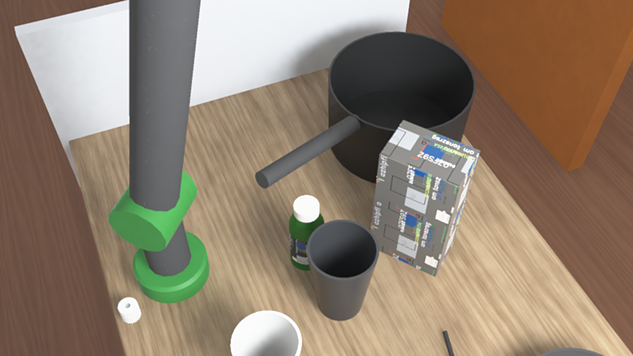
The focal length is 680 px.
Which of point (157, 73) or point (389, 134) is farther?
point (389, 134)

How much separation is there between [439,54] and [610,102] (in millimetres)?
904

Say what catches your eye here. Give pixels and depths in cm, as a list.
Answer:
- gear [129,310]: 79.7 cm
- bottle [303,229]: 79.7 cm
- cup [342,260]: 81.7 cm
- pot [385,97]: 105.5 cm

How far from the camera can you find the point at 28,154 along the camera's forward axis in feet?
6.28

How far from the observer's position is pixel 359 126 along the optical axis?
87.7 cm

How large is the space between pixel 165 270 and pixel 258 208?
6.66 inches

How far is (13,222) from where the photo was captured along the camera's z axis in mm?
1762

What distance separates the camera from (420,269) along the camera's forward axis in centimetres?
86.0

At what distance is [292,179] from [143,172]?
0.33 metres

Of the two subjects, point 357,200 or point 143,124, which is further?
point 357,200

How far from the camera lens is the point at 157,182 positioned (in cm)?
66.5

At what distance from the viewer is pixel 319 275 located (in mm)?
731

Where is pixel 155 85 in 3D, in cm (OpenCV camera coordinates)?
(-13.1, -7.5, 55.1)

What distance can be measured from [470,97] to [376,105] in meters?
0.17

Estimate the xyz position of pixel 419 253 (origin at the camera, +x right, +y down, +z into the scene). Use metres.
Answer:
(0.127, 0.094, 0.838)

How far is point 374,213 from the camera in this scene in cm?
82.8

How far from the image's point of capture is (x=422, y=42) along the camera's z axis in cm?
98.6
